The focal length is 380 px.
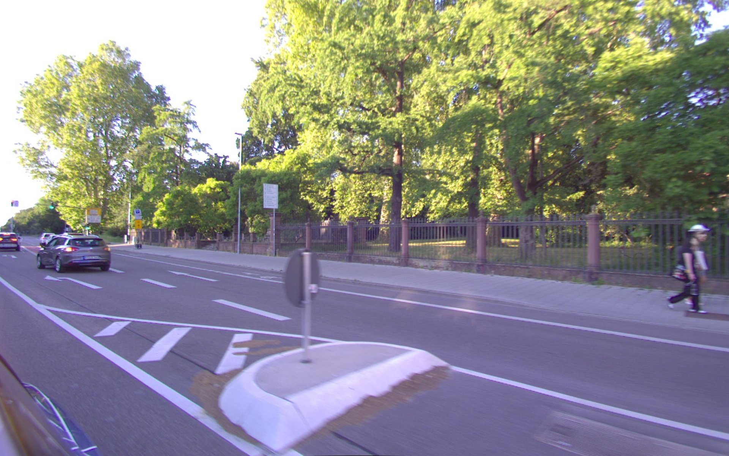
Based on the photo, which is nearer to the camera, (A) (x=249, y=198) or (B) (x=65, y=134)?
(A) (x=249, y=198)

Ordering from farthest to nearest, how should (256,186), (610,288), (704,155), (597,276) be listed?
(256,186), (597,276), (610,288), (704,155)

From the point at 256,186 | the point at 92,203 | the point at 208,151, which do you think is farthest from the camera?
the point at 92,203

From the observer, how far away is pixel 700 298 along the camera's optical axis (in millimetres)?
7656

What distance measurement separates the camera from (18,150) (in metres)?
50.5

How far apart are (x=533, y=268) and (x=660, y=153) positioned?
4.71 metres

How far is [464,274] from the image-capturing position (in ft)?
45.4

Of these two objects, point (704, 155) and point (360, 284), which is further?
point (360, 284)

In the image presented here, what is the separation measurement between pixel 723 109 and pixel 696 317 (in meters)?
4.86

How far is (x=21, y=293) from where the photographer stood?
9.58 m

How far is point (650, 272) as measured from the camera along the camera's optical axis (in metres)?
10.3

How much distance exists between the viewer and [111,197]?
56.4 metres

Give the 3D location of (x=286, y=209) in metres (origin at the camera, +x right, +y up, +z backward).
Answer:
(-4.89, 1.13, -25.49)

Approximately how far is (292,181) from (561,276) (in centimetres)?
1790

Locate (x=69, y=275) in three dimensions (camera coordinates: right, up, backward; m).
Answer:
(-10.73, -1.75, -14.03)

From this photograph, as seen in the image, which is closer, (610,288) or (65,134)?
(610,288)

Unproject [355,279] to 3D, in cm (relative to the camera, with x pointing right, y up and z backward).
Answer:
(-13, -181, -1347)

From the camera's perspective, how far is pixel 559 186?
16.3m

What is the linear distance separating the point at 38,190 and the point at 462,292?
2566 inches

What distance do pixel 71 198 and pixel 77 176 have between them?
14340mm

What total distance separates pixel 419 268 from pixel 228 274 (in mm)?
7972

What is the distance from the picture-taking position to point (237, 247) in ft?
94.6

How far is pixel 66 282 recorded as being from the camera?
11.7m
